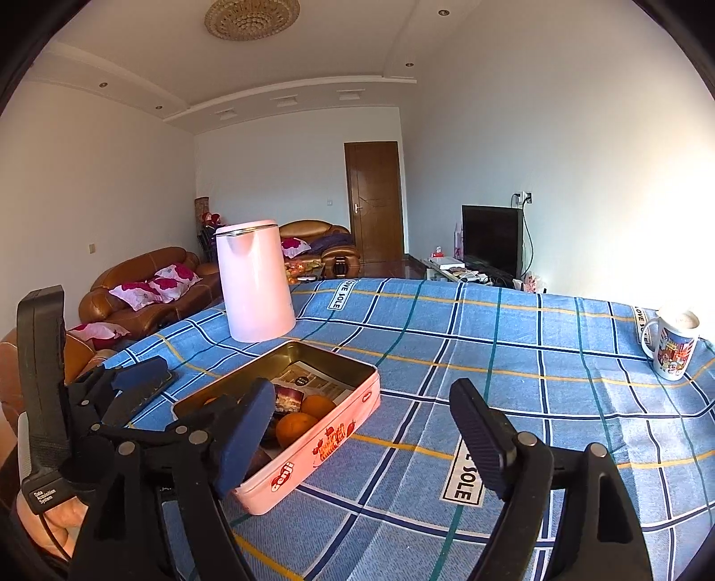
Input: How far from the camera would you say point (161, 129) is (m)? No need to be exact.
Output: 2.52 metres
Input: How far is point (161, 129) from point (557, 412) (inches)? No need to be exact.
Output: 185 inches
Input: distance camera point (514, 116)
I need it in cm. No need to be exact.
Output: 129 centimetres
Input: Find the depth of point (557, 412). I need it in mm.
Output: 238 millimetres
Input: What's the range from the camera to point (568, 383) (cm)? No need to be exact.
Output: 28 centimetres
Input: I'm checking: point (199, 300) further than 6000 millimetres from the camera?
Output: no
